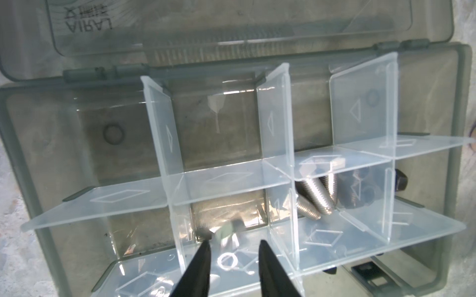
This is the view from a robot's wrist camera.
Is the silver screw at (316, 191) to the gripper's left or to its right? Right.
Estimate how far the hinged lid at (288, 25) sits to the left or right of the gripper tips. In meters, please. Right by 0.048 meters.
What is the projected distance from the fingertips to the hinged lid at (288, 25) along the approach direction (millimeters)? ~111 millimeters.
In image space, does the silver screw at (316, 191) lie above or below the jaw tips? Above.
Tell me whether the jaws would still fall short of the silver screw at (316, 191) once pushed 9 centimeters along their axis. No.
